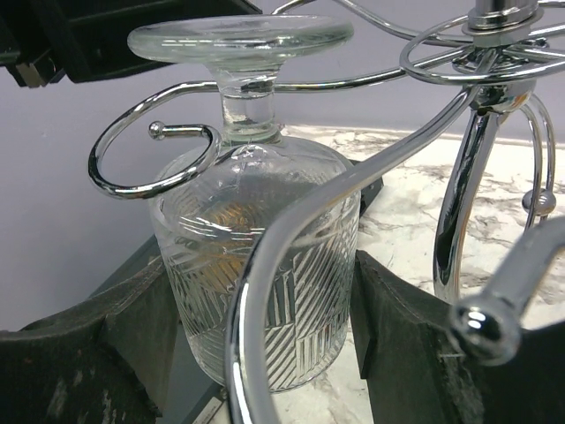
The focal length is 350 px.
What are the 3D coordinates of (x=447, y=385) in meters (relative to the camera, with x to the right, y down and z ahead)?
(0.031, 0.032, 0.065)

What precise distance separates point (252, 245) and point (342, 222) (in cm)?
2.9

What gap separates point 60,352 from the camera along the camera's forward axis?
6.4 cm

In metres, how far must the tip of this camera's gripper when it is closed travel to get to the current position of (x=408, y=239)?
0.35

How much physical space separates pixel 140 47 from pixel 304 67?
0.64 metres

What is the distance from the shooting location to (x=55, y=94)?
49.0cm

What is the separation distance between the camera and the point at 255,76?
0.09 meters

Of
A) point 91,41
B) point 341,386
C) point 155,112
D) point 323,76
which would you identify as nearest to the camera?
point 91,41

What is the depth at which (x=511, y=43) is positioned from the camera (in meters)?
0.12

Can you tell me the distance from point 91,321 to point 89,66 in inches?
4.46

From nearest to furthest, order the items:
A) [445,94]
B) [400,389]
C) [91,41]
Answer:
[400,389] → [91,41] → [445,94]

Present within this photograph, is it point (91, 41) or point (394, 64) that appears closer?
point (91, 41)

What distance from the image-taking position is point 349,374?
0.36 meters

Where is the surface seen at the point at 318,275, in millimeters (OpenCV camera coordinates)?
(10, 18, 105)

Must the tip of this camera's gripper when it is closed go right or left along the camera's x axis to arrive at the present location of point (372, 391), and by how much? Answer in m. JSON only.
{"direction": "right", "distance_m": 0.037}

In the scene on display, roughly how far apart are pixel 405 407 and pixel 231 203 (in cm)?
7.1

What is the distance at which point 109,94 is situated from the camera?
21.45 inches

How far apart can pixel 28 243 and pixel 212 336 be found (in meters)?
0.53

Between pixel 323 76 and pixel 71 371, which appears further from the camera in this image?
pixel 323 76

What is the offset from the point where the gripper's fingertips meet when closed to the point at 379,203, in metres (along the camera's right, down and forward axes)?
(0.147, -0.036, 0.370)

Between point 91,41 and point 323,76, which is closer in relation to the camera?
point 91,41

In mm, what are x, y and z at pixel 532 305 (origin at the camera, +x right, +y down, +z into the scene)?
(252, 92, 348)

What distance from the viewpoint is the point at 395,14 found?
50.1cm

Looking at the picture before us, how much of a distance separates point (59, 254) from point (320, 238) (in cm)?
57.1

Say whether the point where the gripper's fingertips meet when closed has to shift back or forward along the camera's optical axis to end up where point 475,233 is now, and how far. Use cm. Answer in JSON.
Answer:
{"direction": "forward", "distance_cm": 27.9}

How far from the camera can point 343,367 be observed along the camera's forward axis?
37.0 centimetres

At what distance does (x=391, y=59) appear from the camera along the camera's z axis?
55.3cm
